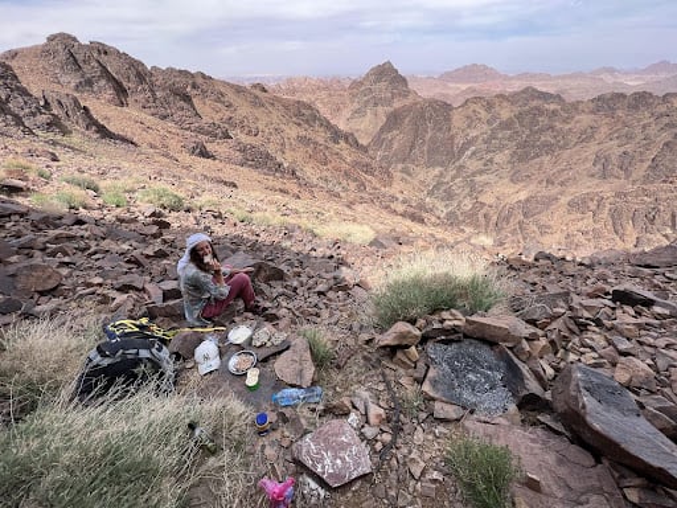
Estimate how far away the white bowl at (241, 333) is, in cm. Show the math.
Endpoints: (227, 334), (252, 334)
Physical size ≈ 20.0 cm
Size in pixels = 252 - 227 = 25 px
Focal length ≈ 420 px
Distance from the camera = focal length × physical size / size in pixels = 420 × 20.0 / 25 = 336.0 cm
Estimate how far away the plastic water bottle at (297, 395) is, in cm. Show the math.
Endpoints: (271, 398), (322, 394)
Physical size ≈ 33.2 cm
Size in pixels = √((322 - 271)² + (398 - 394)²) = 51 px
Distance from the camera = focal length × physical size / size in pixels = 420 × 33.2 / 51 = 273.4 cm
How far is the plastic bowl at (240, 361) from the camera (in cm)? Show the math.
Endpoints: (227, 362), (257, 362)
Physical size ≈ 21.6 cm
Size in pixels = 257 - 227 = 30 px
Distance from the camera = focal length × physical size / size in pixels = 420 × 21.6 / 30 = 302.4 cm
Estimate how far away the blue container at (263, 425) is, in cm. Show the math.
Endpoints: (260, 412), (264, 434)
Physical size ≈ 13.1 cm
Size in pixels = √((264 - 260)² + (434 - 412)²) = 22 px
Distance from the camera = focal length × physical size / size in pixels = 420 × 13.1 / 22 = 250.1 cm
